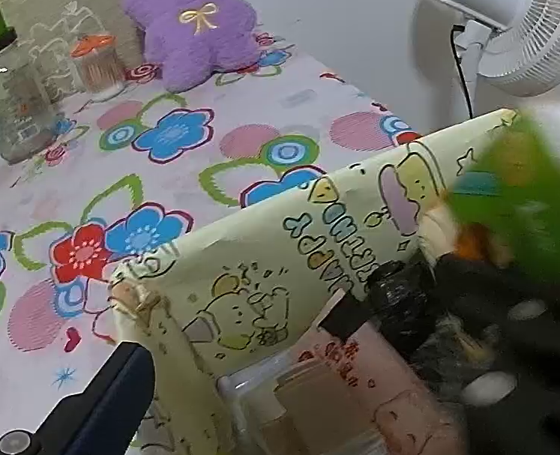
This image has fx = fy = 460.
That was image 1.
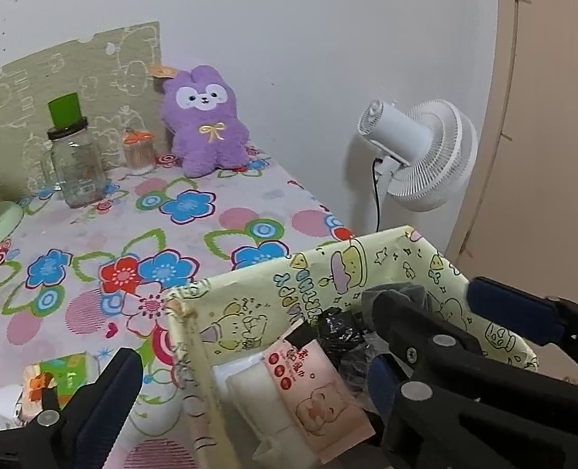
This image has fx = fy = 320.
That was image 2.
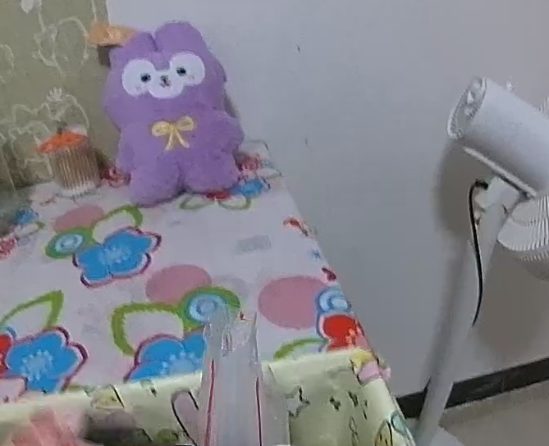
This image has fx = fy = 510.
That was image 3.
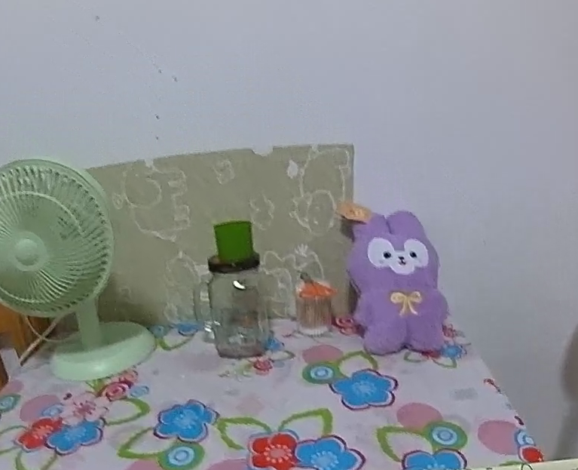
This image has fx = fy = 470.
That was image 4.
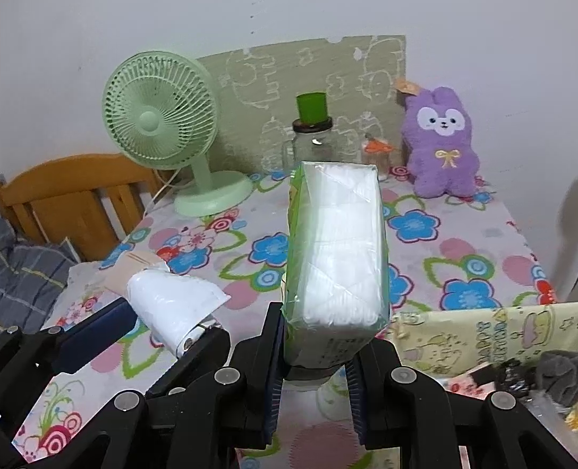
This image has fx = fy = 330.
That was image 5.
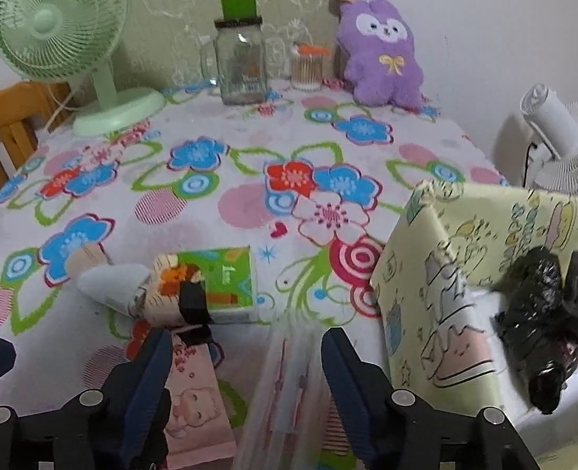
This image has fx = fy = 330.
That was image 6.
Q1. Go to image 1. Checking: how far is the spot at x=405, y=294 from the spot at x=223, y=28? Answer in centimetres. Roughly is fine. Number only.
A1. 42

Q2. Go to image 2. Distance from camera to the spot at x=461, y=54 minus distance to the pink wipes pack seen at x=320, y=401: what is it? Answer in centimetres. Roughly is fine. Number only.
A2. 64

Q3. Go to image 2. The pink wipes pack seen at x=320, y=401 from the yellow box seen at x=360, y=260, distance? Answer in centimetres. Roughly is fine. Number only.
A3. 11

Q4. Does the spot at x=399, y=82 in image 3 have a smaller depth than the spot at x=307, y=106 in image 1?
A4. no

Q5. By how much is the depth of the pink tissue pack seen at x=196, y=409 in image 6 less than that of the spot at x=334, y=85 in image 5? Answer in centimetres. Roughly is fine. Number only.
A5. 46

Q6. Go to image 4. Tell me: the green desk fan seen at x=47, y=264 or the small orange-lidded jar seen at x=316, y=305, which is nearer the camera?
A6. green desk fan

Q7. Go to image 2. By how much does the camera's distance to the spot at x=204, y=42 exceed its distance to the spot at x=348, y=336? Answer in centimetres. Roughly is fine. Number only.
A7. 34

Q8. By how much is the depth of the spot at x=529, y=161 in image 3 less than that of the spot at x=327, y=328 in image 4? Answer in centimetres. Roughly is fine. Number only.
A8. 14

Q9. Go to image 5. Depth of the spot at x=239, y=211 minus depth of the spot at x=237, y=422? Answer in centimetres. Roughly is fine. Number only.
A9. 54

